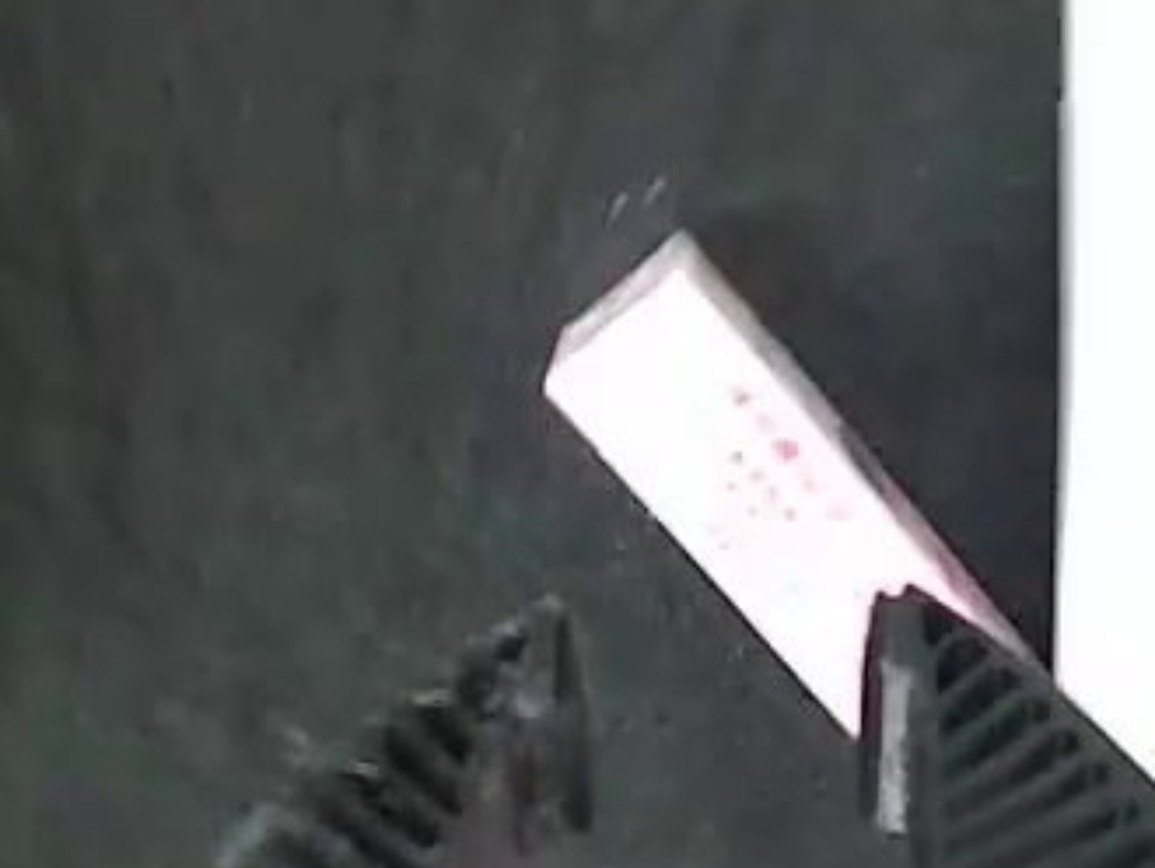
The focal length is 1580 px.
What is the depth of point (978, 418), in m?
0.16
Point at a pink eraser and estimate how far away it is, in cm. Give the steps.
Pixel: (768, 470)
Edges: (705, 576), (859, 443)
Size in pixels = √((859 − 705)² + (576 − 443)²) = 203 px
Real size ≈ 1.9 cm
Depth = focal length × real size / size in pixels = 1580 × 1.9 / 203 = 14.8 cm
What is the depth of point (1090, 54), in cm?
14.4
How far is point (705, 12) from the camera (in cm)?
14.5
